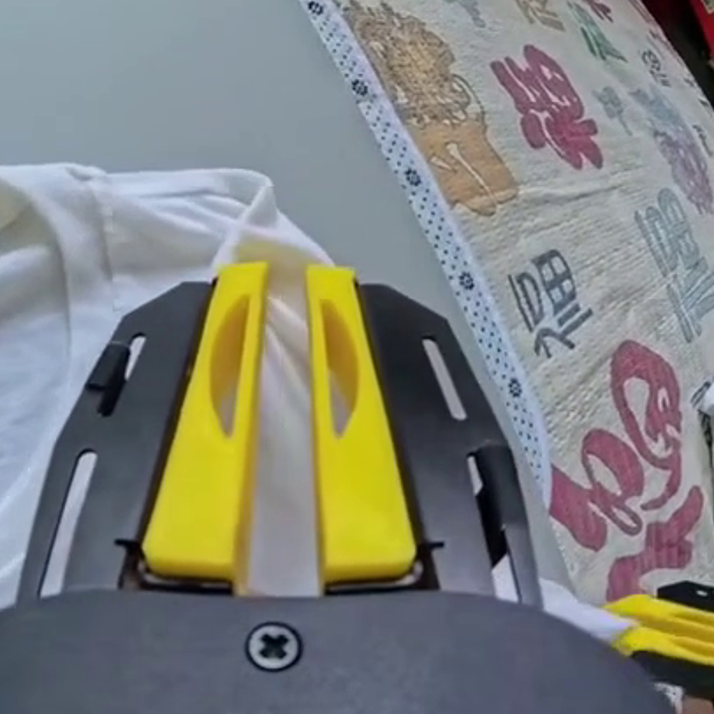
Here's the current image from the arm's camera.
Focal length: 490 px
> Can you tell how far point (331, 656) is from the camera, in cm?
5.3
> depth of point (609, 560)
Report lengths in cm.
38.4
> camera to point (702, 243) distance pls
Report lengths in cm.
62.8
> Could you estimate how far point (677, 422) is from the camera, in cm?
48.0
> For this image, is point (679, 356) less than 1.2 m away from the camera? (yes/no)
Yes.
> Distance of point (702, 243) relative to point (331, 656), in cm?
79.3
